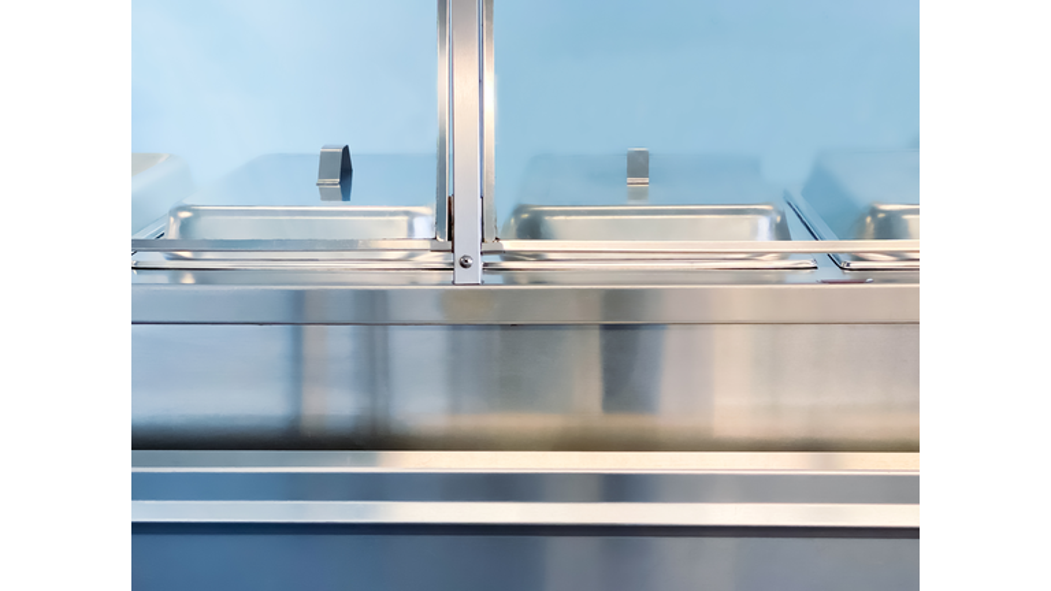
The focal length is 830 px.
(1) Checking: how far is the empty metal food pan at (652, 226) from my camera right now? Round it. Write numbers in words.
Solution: thirty-four inches
